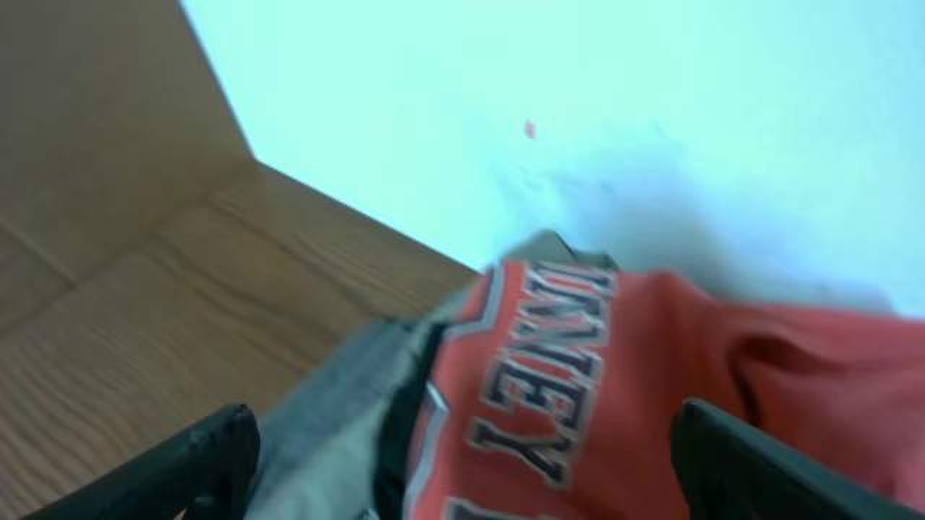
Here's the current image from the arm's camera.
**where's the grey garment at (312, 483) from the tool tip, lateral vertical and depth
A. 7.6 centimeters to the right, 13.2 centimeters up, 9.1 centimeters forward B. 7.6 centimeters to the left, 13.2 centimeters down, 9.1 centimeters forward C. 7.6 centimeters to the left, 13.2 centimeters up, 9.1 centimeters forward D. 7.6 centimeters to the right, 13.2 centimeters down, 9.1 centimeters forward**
B. 7.6 centimeters to the left, 13.2 centimeters down, 9.1 centimeters forward

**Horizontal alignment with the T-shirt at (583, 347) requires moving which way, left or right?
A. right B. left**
A. right

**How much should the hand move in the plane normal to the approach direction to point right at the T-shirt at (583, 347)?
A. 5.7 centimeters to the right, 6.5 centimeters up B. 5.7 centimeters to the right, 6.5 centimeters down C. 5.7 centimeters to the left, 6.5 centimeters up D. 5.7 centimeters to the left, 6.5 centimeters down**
B. 5.7 centimeters to the right, 6.5 centimeters down

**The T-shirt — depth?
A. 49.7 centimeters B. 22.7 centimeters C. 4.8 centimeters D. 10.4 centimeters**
B. 22.7 centimeters

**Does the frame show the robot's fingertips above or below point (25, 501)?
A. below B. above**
B. above

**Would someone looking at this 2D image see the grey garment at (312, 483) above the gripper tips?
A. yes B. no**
B. no

